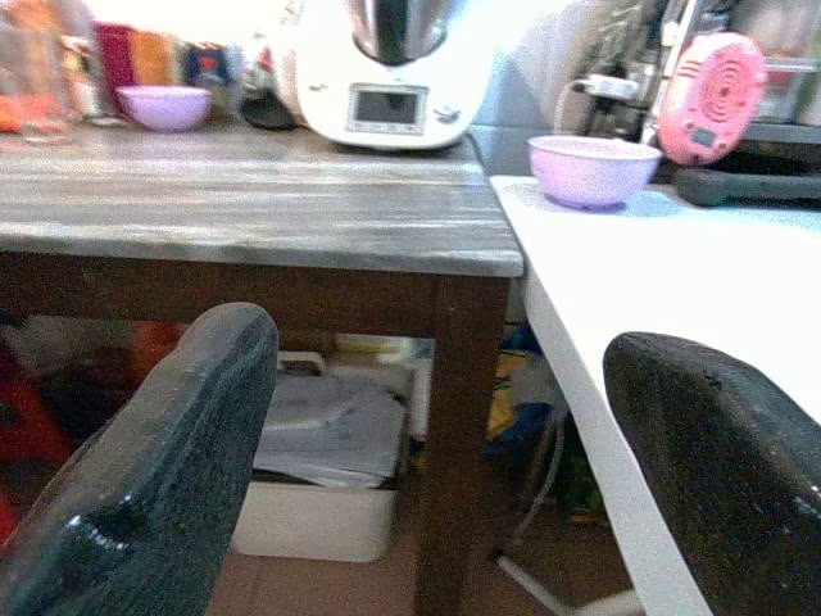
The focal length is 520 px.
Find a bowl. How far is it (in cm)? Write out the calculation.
Position in the image: (583, 172)
Edges: (532, 168), (650, 178)
Apparent size = √((650 − 532)² + (178 − 168)²) = 118 px
Physical size ≈ 12.6 cm
Distance from the camera = focal length × physical size / apparent size = 520 × 12.6 / 118 = 55.5 cm
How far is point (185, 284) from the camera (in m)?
0.448
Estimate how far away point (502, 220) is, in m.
0.509
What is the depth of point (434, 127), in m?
0.741
